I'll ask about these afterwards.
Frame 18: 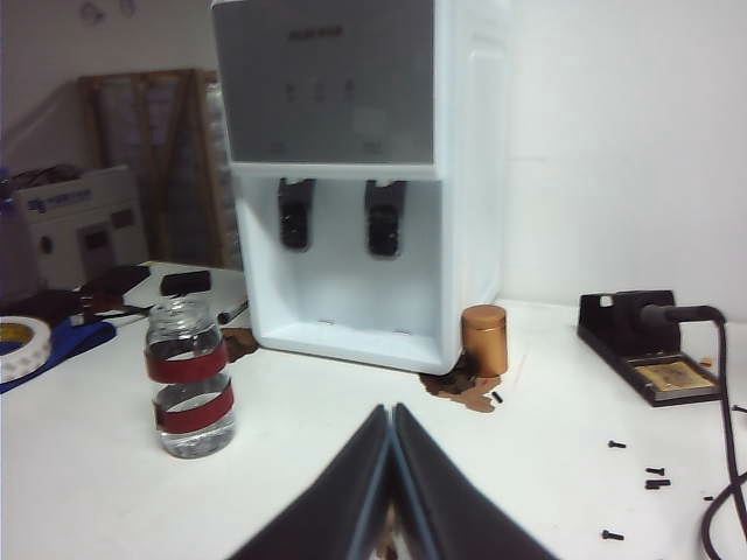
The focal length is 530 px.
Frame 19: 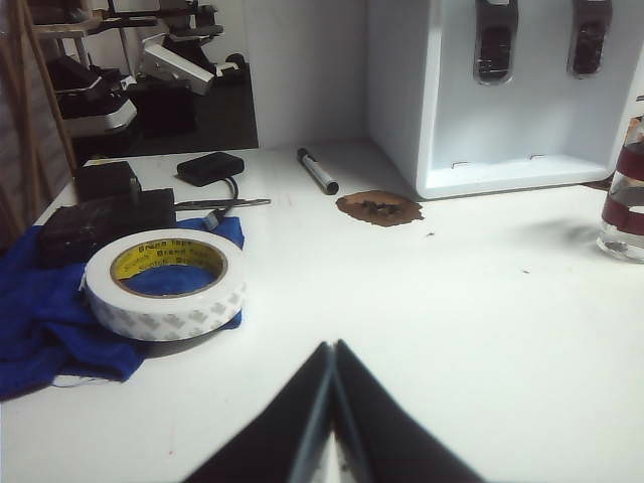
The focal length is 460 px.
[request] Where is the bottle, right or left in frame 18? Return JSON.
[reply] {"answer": "left"}
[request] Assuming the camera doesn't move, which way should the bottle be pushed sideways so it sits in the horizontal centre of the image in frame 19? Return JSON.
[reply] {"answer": "left"}
